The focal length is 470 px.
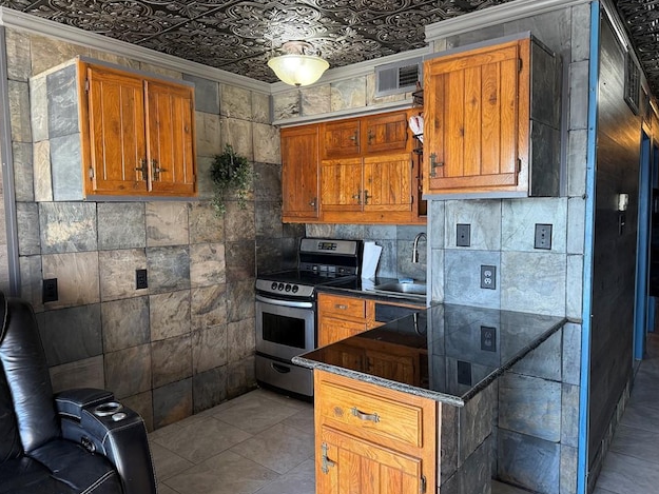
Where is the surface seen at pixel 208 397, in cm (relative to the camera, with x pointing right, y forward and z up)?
(-95, 369, -118)

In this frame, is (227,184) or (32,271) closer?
(32,271)

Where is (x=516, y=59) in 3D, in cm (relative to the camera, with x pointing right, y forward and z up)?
(82, 206, 82)

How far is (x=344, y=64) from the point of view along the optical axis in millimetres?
3513

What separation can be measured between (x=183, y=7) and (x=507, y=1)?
1.66 meters

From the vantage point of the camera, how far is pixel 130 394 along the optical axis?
316 cm

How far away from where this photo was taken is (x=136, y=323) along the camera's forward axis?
3187 mm

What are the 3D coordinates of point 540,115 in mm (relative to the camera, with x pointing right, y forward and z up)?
(961, 2150, 600)

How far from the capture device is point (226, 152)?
3.67 meters

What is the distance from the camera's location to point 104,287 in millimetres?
2993

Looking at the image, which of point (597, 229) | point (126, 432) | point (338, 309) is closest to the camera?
point (126, 432)

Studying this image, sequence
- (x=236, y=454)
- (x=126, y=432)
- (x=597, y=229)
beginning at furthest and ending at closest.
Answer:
1. (x=236, y=454)
2. (x=597, y=229)
3. (x=126, y=432)

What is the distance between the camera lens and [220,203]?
367 cm

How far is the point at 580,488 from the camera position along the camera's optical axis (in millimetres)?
2430

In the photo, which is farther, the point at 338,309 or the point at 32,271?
the point at 338,309

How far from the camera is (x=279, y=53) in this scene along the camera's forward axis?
321 cm

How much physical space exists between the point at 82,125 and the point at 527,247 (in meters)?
2.40

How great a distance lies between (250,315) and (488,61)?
2.75 m

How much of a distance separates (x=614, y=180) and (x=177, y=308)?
297 cm

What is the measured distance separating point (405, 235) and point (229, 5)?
2.21 meters

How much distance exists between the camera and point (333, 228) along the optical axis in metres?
4.40

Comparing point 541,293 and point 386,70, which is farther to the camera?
point 386,70

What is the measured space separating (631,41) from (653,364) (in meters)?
3.14
